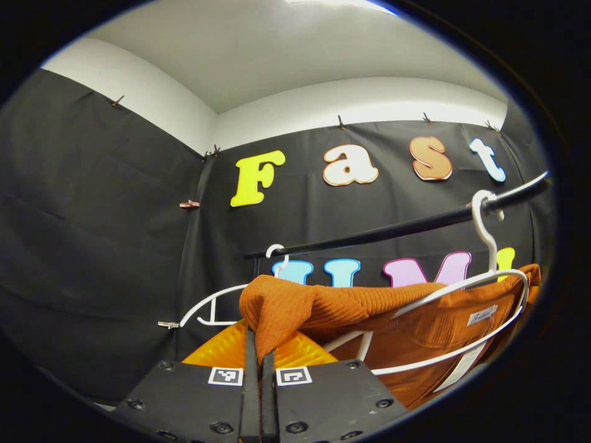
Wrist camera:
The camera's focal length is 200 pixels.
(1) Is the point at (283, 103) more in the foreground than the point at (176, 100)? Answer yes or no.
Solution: no
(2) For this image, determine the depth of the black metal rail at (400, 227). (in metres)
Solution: 0.215m
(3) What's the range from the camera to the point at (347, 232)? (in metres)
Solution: 0.699m
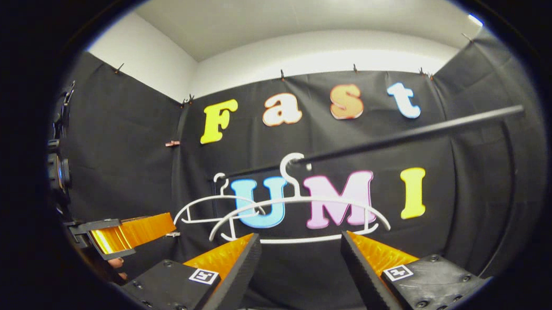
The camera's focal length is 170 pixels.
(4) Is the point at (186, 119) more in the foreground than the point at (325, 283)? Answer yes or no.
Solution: no
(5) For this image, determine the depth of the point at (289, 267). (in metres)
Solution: 0.666m
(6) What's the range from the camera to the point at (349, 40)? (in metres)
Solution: 1.313m
